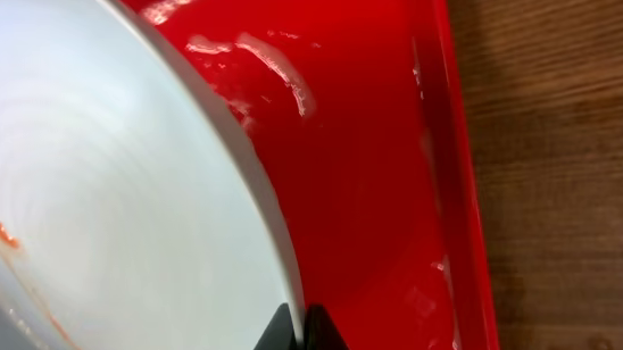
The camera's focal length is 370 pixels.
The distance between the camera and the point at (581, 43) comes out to 5 inches.
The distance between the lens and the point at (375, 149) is 6 inches.
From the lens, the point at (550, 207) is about 6 inches away.
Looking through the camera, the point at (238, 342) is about 4 inches away.
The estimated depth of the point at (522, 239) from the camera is 6 inches.
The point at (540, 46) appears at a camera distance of 6 inches.
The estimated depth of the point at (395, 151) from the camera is 6 inches.
